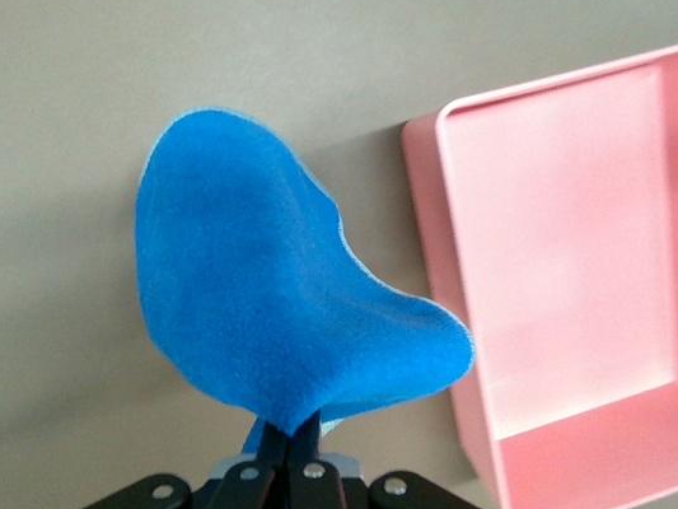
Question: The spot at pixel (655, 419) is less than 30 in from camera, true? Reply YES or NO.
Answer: YES.

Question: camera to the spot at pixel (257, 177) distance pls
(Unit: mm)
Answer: 195 mm.

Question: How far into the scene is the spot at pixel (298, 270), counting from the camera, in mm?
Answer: 171 mm.

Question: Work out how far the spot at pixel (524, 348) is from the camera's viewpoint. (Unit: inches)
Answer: 17.4 in.

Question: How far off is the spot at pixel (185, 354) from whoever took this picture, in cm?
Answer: 15.6 cm.

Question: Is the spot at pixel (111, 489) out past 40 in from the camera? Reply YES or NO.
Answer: NO.

